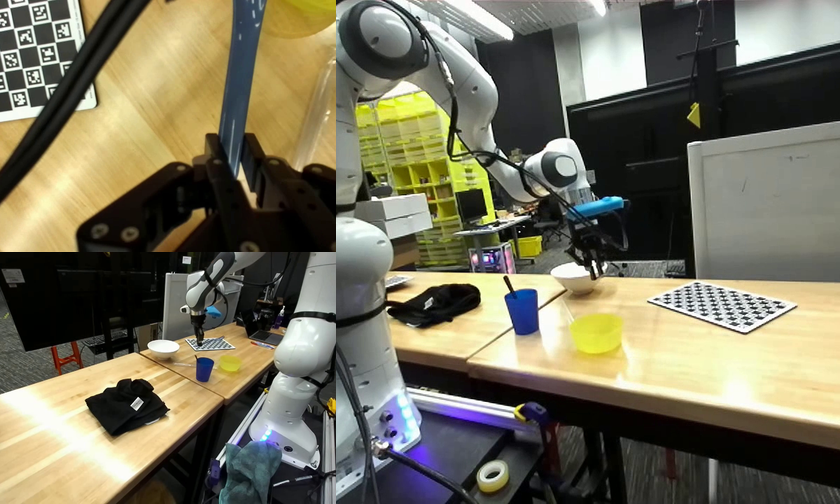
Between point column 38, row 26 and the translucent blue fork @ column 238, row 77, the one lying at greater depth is point column 38, row 26.
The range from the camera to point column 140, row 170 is 28.2cm.
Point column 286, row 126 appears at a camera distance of 25.4cm.
